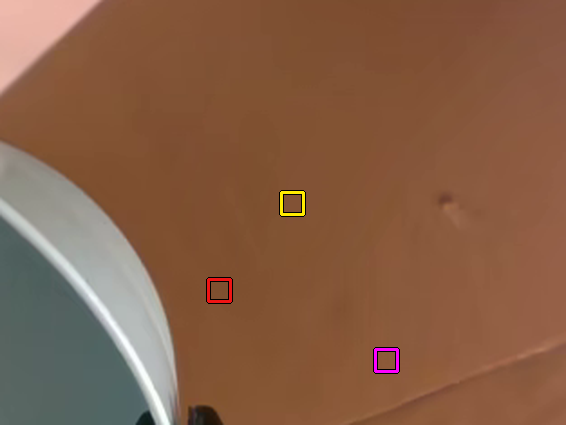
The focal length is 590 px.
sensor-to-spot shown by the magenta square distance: 43.4 centimetres.
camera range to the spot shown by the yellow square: 44.3 centimetres.
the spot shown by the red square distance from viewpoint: 46.5 centimetres.
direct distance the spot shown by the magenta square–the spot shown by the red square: 13.3 centimetres.
